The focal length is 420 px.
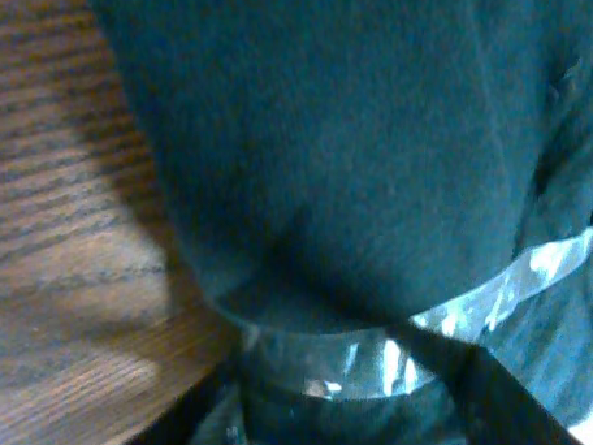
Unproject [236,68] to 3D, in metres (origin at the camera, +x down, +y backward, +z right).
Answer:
(-0.026, -0.073, -0.010)

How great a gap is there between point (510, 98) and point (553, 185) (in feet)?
0.135

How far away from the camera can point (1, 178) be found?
0.223 feet

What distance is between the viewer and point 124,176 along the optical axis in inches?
2.99

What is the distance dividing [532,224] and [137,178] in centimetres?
12.2

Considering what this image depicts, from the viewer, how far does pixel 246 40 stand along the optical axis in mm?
72

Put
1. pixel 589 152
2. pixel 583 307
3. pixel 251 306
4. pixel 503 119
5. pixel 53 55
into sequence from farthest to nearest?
pixel 583 307 > pixel 589 152 > pixel 503 119 > pixel 251 306 > pixel 53 55

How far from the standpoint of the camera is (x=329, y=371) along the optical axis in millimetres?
91

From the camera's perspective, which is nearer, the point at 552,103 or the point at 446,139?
the point at 446,139

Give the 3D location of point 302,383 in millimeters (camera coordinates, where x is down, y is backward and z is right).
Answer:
(34, -91, 1)

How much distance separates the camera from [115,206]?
0.077 m

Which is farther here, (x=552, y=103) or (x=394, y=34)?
(x=552, y=103)

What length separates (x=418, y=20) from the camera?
0.283ft

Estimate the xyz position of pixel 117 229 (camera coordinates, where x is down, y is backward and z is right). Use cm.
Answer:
(0.1, -7.8, -3.1)

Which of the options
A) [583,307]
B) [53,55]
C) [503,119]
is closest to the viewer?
[53,55]

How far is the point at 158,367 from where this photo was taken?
90 mm

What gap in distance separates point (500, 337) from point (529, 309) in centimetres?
1.9

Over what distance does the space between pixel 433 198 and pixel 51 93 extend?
0.257 feet

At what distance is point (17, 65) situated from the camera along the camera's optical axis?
0.212ft

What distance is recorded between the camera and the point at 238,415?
0.238ft

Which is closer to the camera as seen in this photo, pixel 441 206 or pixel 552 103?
pixel 441 206

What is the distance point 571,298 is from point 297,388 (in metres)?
0.134
